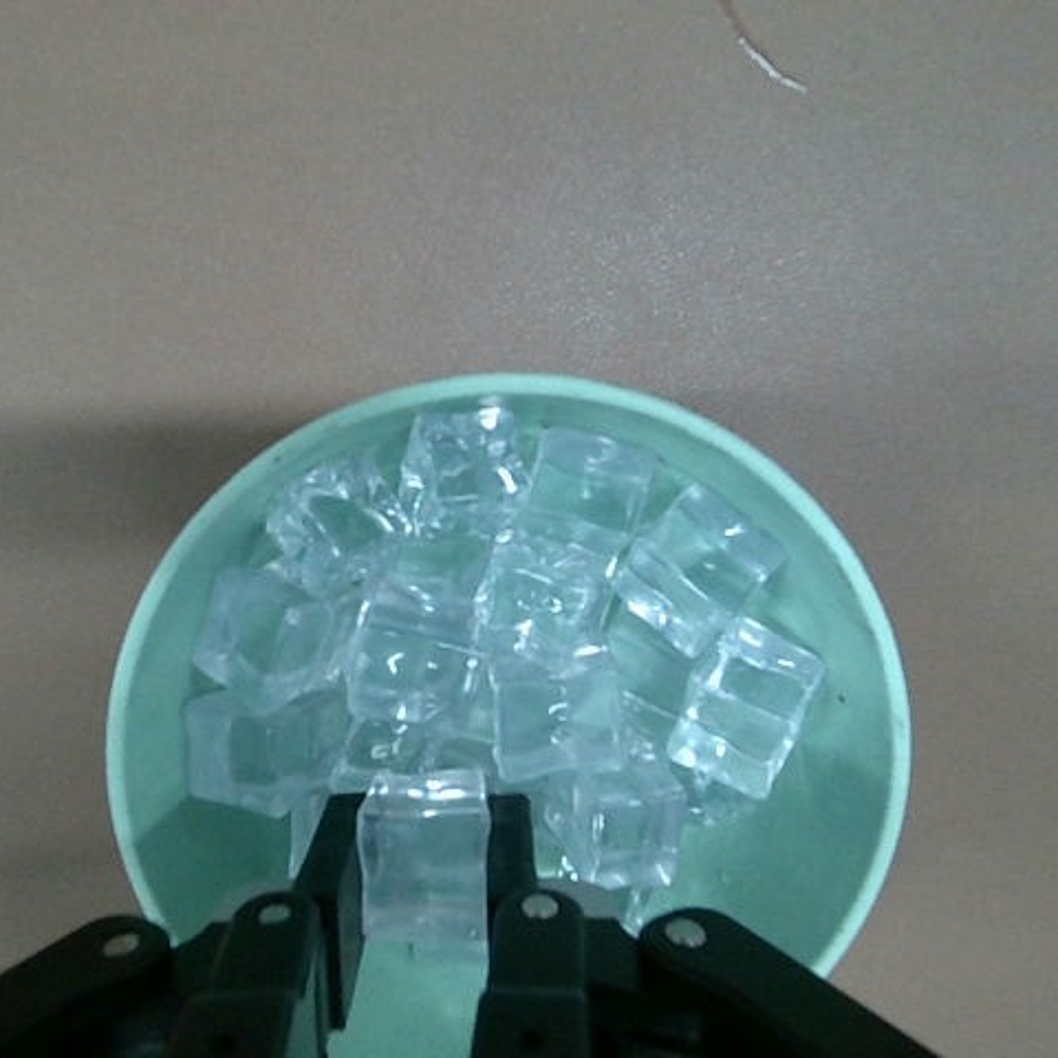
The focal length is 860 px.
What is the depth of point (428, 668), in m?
0.158
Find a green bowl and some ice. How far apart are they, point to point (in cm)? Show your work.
Green bowl: pixel (799, 865), depth ≈ 15.7 cm
Ice: pixel (691, 571), depth ≈ 15.8 cm
Gap across the image ≈ 5.8 cm
Depth gap = 15.8 − 15.7 = 0.1 cm
Straight-line distance = √(gap across the image² + depth gap²) = √(5.8² + 0.1²) = 5.8 cm
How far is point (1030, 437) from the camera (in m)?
0.187
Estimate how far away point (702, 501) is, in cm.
15.3
